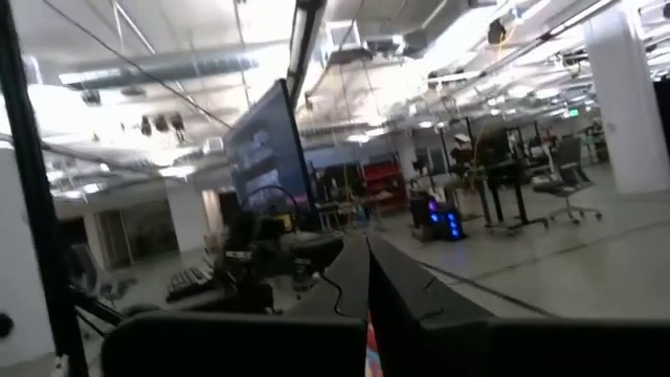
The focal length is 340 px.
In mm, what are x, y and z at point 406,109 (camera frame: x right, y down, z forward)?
(1142, -1283, 5410)

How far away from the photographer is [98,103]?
4.069 meters

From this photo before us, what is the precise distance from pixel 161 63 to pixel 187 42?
36.0 centimetres

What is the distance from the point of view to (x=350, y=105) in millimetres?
5304

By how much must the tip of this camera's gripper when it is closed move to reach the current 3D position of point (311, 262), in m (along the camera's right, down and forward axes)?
(-0.058, 0.126, 0.568)

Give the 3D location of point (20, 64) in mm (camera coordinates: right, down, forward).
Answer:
(-643, -256, 688)

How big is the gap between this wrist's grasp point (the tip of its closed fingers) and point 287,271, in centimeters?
52.4

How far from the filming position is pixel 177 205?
194.74 inches

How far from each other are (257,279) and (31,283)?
4.190 meters

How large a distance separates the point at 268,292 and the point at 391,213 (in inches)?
189.88

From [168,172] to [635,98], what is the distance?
21.502 feet

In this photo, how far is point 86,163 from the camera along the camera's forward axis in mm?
4648

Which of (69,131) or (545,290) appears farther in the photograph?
(69,131)

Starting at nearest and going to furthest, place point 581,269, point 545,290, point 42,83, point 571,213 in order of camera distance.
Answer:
point 545,290 < point 581,269 < point 42,83 < point 571,213

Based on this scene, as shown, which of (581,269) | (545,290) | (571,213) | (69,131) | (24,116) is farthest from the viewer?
(571,213)

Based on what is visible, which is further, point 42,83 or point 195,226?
point 195,226

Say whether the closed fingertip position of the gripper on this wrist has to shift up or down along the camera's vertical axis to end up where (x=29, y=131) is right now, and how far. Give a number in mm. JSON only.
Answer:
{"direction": "up", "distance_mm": 136}

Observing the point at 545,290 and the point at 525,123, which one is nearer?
the point at 545,290

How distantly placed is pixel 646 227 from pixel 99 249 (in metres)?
6.705

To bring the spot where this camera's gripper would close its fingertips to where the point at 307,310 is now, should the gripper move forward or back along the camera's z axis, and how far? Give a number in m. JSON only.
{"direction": "back", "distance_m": 0.049}

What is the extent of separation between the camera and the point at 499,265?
3.463 meters

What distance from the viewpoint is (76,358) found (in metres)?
0.674

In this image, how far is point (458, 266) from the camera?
12.286ft

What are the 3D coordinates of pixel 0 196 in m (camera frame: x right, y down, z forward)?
(-3.424, 0.067, 3.442)

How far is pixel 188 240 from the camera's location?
4971mm

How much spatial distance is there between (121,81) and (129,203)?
1.994 m

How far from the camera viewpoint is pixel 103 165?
469.9 centimetres
